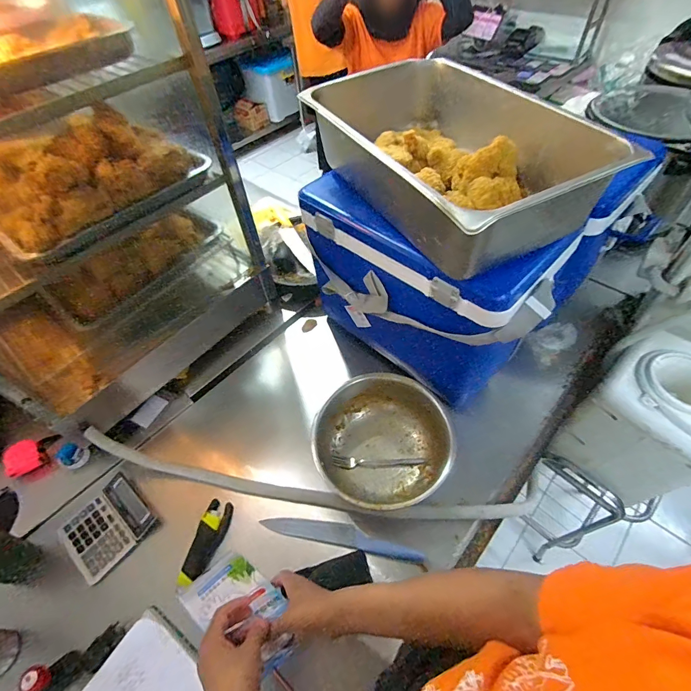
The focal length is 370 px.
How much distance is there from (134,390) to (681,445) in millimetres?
1144

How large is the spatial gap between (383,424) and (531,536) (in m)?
0.903

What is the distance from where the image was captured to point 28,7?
71.0cm

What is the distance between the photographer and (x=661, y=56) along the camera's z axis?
3.947ft

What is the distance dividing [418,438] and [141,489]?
58.6 centimetres

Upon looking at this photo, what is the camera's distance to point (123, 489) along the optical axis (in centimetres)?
76.6

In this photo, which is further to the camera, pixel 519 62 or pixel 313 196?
pixel 519 62

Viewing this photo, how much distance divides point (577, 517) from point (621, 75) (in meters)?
2.201

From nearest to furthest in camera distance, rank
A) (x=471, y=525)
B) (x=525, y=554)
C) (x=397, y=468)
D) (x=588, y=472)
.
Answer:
(x=471, y=525) < (x=397, y=468) < (x=588, y=472) < (x=525, y=554)

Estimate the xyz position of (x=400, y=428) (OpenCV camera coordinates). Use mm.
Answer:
(122, 184, 832)

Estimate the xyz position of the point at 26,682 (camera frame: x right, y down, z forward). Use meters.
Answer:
(-0.471, 0.498, 0.553)

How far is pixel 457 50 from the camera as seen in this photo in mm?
2189

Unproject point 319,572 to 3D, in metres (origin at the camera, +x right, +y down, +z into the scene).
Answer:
(-0.047, 0.411, 0.677)

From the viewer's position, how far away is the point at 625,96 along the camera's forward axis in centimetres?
111.1

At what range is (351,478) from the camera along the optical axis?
2.520 feet

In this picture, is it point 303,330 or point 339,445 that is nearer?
point 339,445

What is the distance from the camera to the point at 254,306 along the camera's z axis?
3.364ft

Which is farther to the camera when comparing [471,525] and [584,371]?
[584,371]

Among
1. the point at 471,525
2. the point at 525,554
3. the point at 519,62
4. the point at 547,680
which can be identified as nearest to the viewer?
the point at 547,680

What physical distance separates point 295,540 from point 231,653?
0.833 ft

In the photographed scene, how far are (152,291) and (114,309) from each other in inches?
3.55

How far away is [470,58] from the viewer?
7.337ft

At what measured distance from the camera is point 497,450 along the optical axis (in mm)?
817
